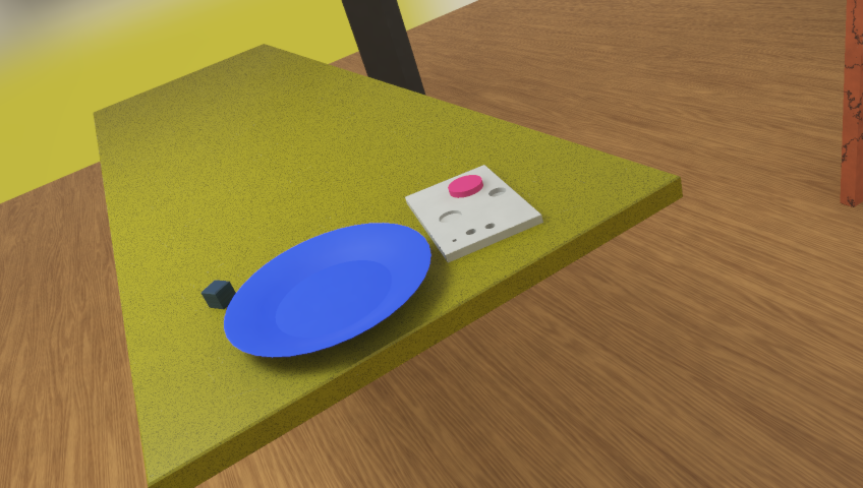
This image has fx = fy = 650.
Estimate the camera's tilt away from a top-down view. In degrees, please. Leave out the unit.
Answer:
61
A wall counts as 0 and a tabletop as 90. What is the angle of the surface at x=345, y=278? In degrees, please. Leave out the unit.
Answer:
90
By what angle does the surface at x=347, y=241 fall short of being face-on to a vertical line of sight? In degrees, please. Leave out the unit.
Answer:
26
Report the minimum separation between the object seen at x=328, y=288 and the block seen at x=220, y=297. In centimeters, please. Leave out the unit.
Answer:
2.7
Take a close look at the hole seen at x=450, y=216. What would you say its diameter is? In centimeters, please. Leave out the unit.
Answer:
2.8
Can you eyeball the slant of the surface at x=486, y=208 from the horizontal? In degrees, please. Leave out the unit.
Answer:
0
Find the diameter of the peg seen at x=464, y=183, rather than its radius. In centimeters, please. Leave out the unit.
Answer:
4.5
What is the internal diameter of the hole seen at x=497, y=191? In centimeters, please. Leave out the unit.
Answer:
2.2
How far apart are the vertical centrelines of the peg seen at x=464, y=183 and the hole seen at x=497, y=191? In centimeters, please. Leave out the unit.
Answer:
4.9
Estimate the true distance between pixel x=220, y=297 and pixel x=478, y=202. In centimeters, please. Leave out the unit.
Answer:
33.0
